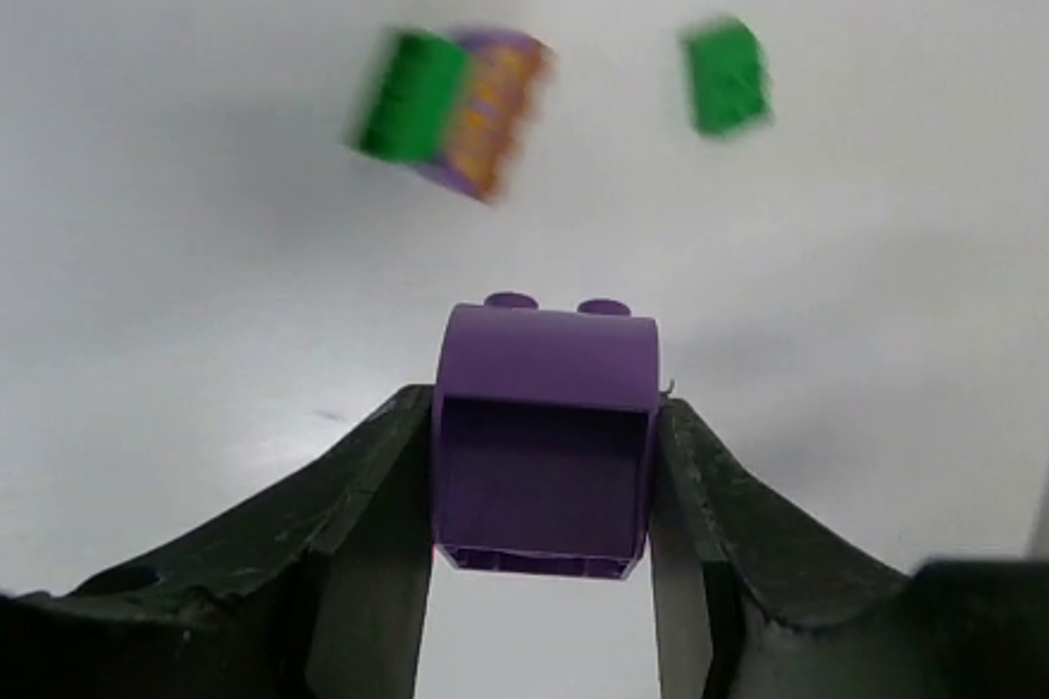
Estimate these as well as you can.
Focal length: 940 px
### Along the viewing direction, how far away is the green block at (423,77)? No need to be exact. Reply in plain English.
About 32 cm.

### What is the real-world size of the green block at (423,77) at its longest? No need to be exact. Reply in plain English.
around 5 cm

